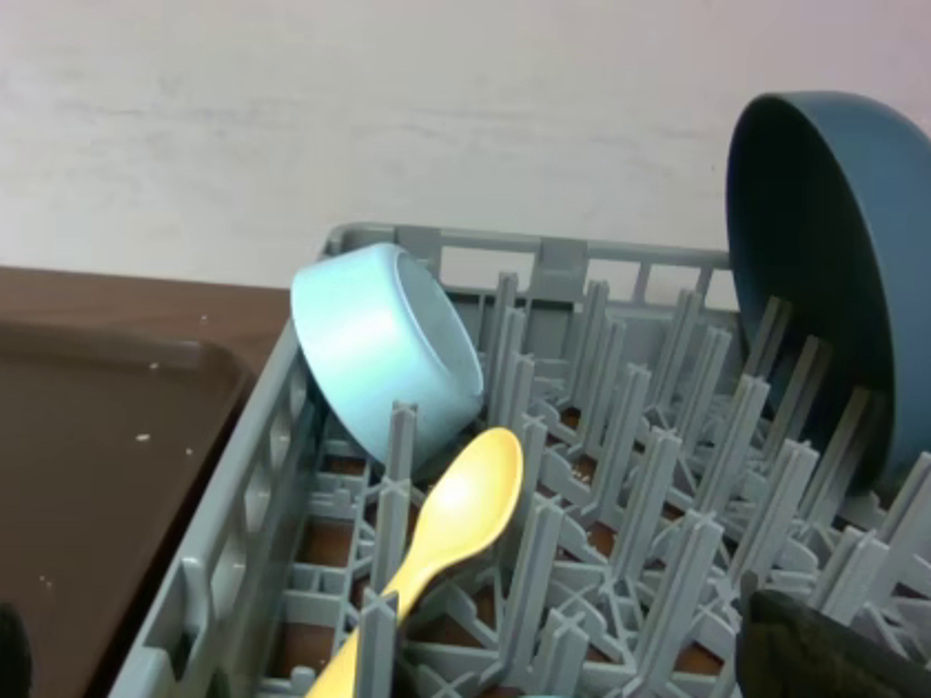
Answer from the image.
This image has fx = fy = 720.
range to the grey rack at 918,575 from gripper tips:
0.348 m.
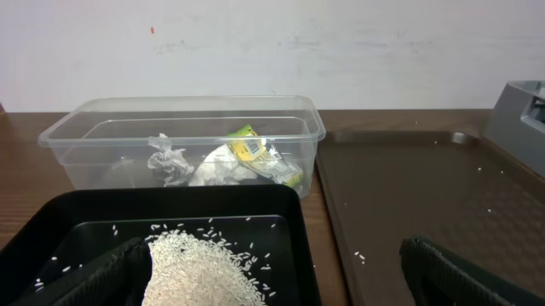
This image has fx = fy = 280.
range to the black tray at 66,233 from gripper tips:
0.320 m.
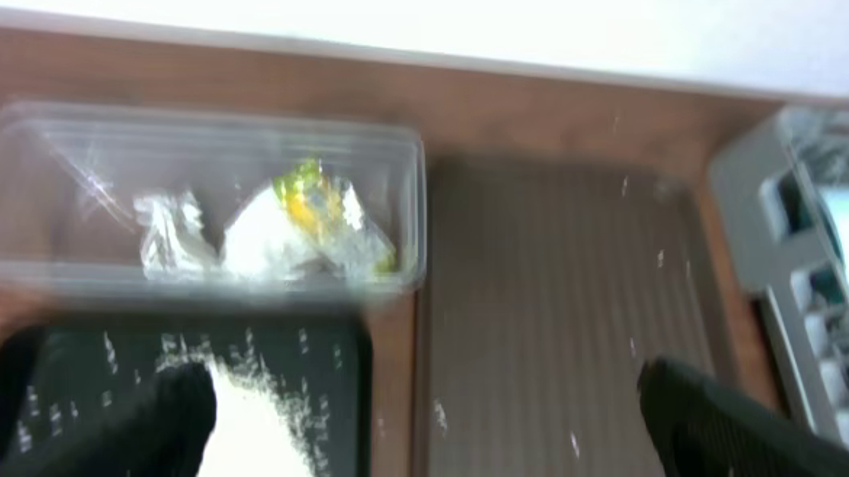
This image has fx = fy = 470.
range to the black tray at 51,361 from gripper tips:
0.406 m.
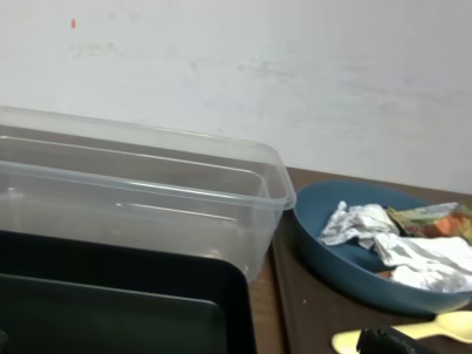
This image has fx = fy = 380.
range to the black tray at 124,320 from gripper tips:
0.222 m.
